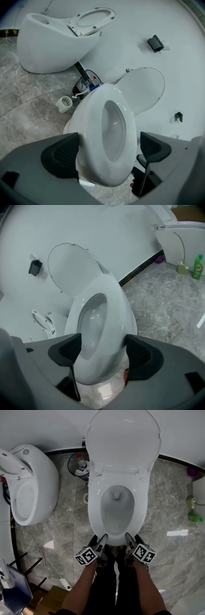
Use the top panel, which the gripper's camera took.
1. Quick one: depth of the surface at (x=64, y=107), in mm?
404
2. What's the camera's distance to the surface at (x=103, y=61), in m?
0.69
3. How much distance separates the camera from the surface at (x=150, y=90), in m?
0.39
